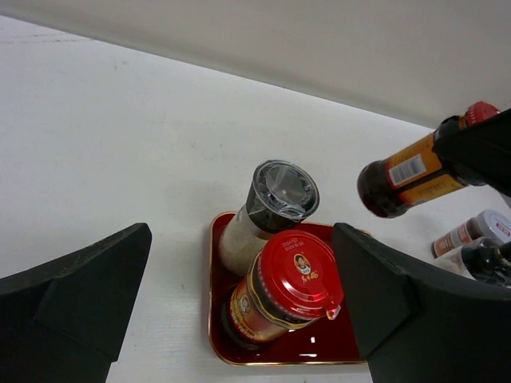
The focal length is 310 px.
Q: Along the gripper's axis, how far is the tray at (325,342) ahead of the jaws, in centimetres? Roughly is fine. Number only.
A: 1
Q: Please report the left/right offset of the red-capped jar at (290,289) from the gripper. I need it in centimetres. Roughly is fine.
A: right: 3
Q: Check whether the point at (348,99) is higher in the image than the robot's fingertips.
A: yes
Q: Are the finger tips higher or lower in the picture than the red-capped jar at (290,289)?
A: higher
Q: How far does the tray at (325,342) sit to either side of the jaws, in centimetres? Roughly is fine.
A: right: 9
